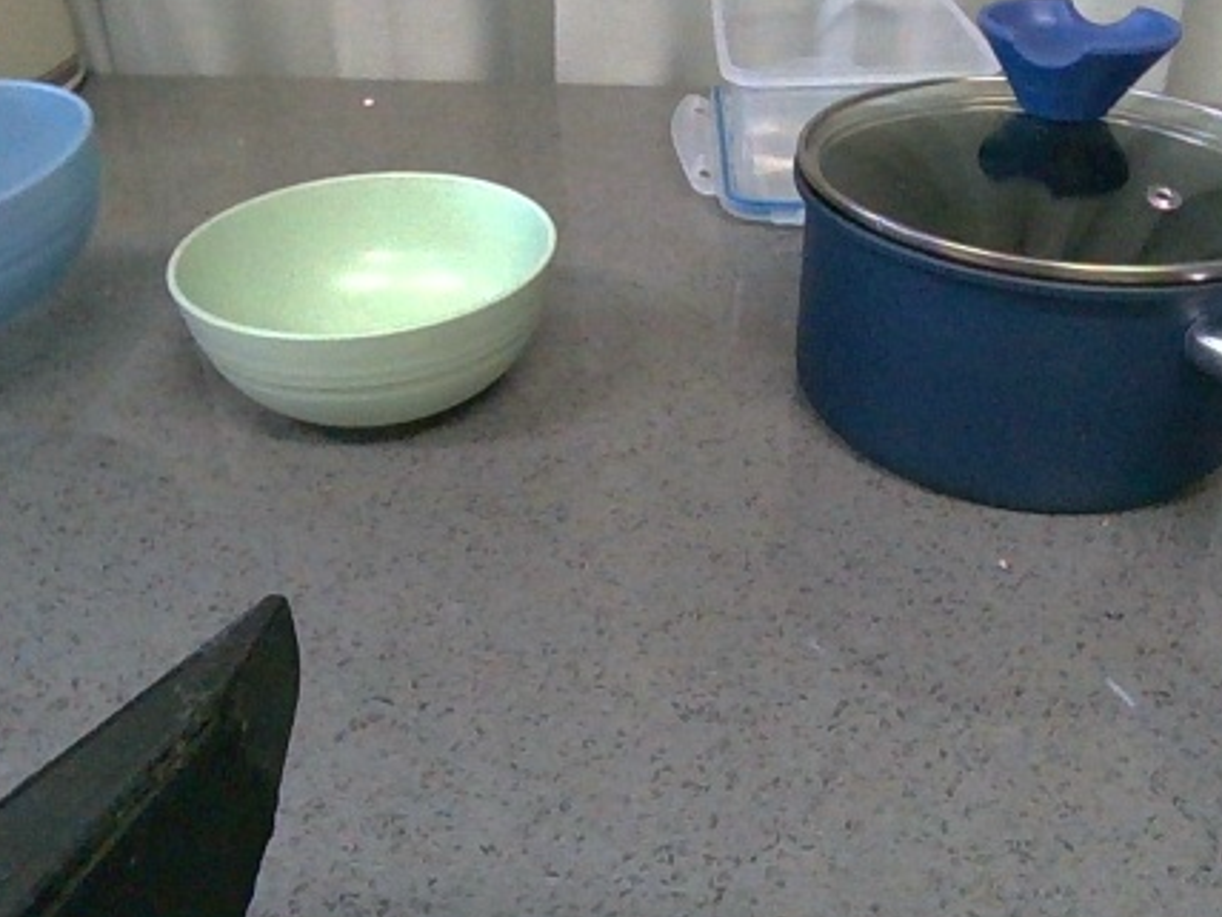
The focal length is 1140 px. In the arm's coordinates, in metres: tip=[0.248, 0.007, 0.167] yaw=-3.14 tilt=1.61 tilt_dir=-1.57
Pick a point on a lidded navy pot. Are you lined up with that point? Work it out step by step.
Lidded navy pot: pixel (1020, 347)
Going straight down, the gripper lands: below the picture
Gap right in the picture ≈ 0.095 m
Gap up in the picture ≈ 0.214 m
Picture right, in the arm's axes = (cos(yaw), sin(yaw)) = (cos(-3.14), sin(-3.14)) = (-1.000, -0.002)
Picture up, in the arm's axes = (-sin(yaw), cos(yaw)) = (0.002, -1.000)
Move = gap right × picture right + gap up × picture up = 0.095 × (-1.000, -0.002) + 0.214 × (0.002, -1.000) = (-0.095, -0.214) m
New position = tip + move = (0.248, 0.007) + (-0.095, -0.214) = (0.153, -0.207) m
Length of the move = √((-0.095)² + (-0.214)²) = 0.234 m
Lined up (within 0.02 m)? 0.234 ≥ 0.02, so no
